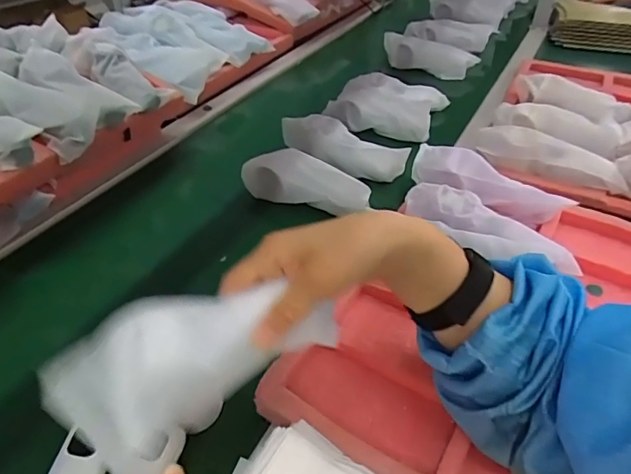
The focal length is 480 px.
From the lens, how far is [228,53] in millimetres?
924

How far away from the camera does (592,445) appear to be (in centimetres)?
27.5

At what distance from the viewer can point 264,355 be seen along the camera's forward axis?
0.994 feet

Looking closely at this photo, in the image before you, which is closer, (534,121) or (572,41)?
(534,121)

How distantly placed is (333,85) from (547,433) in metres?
1.038

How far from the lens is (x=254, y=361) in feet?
0.970

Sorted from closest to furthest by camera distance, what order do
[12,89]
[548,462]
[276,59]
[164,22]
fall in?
[548,462] → [12,89] → [164,22] → [276,59]

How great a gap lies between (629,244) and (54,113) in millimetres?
720

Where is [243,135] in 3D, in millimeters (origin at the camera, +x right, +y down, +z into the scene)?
(-149, -211, 999)

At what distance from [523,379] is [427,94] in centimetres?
62.8

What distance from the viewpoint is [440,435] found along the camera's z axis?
0.401 m

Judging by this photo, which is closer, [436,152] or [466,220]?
[466,220]

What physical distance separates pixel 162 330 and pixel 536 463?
267mm

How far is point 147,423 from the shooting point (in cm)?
25.5

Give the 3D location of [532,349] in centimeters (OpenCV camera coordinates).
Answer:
(15.4, 7.9, 34.1)

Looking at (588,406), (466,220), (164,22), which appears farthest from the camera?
(164,22)

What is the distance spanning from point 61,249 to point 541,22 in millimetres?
1205

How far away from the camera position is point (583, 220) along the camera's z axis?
59.4 cm

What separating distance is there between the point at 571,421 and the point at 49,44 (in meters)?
0.805

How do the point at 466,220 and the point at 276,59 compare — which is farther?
the point at 276,59

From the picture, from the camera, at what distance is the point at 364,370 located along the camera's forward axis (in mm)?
442

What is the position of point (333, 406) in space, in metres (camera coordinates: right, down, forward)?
(0.015, 0.147, 0.416)

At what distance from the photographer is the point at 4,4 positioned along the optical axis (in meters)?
2.227
